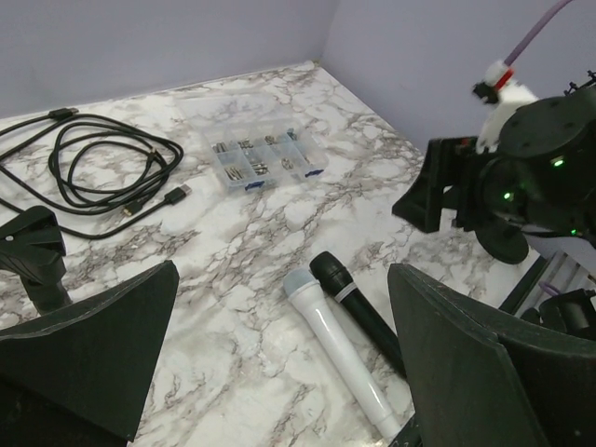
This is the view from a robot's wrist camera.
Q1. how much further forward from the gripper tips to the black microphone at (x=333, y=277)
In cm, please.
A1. 19.3

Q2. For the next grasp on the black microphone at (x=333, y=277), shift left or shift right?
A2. right

